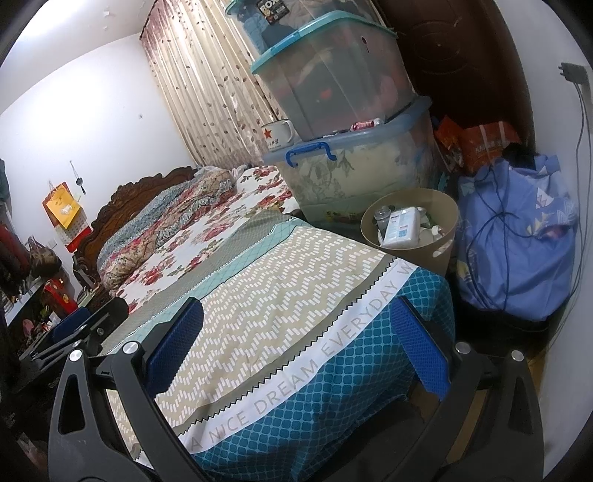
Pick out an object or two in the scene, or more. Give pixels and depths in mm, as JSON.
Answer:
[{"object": "packet", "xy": [402, 228], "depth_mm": 396}, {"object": "bin", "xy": [441, 256], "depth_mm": 371}]

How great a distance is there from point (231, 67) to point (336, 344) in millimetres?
1762

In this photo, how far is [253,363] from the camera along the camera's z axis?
0.922ft

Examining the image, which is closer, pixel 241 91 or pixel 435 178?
pixel 435 178

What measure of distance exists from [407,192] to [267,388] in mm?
496

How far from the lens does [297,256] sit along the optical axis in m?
0.48

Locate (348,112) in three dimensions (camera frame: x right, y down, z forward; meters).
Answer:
(0.135, -0.325, 0.515)

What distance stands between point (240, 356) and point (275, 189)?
1.05 meters

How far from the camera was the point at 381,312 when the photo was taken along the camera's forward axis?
0.27 meters

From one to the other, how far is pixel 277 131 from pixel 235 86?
1145mm

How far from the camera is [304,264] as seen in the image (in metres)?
0.44

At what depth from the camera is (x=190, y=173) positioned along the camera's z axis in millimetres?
2383

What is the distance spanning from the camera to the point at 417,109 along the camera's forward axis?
530 millimetres

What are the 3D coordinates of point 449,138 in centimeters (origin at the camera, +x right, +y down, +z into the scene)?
(75.6, -49.3, 86.4)

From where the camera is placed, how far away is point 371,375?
214 millimetres

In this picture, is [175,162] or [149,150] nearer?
[149,150]

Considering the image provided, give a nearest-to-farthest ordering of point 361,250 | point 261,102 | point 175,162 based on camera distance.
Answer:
point 361,250
point 261,102
point 175,162

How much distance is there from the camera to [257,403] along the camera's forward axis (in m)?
0.22
